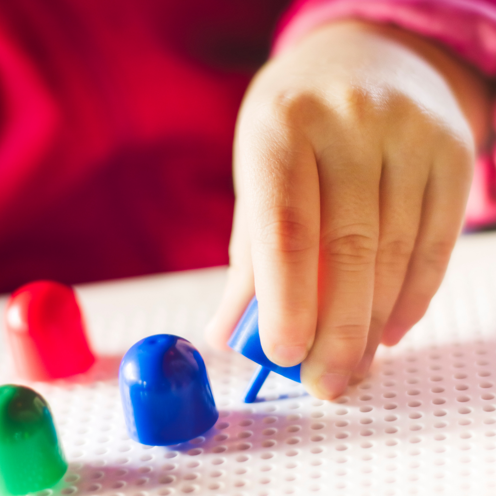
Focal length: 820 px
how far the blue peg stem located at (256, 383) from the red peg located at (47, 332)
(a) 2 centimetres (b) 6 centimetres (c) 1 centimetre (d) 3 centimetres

b

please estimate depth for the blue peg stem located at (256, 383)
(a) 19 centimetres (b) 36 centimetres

a

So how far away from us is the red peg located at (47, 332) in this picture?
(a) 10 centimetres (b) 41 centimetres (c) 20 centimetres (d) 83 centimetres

c

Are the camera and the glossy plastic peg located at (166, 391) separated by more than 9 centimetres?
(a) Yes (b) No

a

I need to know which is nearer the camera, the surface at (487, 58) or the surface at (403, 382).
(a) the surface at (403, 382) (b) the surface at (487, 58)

a

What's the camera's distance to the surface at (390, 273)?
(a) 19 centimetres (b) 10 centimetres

a

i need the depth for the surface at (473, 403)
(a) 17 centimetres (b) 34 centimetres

a

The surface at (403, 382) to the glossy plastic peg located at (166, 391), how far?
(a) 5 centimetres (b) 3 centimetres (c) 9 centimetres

a

